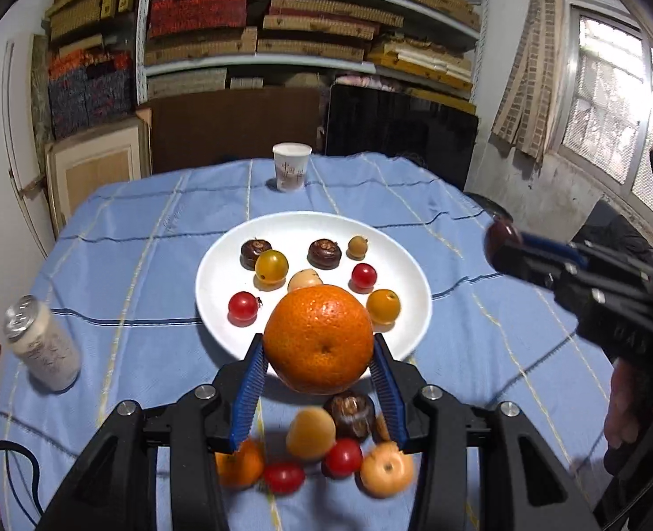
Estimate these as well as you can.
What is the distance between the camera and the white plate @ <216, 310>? 25.1 cm
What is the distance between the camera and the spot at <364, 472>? 15.4 cm
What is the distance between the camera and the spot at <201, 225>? 39.8 cm
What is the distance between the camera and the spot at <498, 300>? 34.4 cm
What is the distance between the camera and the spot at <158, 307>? 26.7 cm
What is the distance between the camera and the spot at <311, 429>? 16.4 cm
